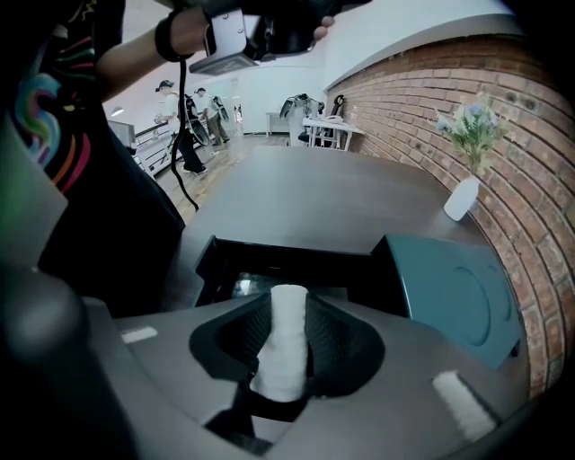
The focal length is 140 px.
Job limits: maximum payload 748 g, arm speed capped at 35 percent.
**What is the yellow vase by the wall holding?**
The vase is white; it holds flowers.

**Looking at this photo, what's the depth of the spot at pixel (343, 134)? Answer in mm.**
1334

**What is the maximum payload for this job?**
748 g

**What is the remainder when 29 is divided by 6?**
The remainder is 5.

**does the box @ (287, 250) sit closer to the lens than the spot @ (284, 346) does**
no

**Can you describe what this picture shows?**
A black gripper holds a white, roll-shaped object in front of an open box with a teal lid on a grey table, with a brick wall and a vase of flowers to the right and people in the background.

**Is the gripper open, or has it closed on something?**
The gripper is closed on something.

